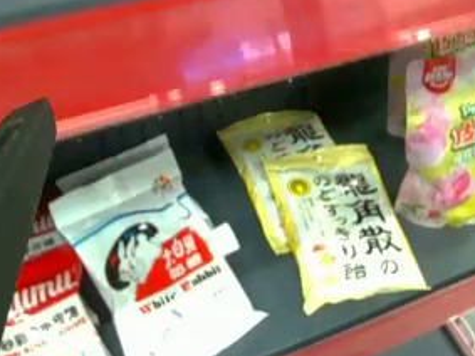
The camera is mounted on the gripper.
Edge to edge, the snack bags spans 12.4 centimeters.
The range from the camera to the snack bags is 59.1 centimeters.
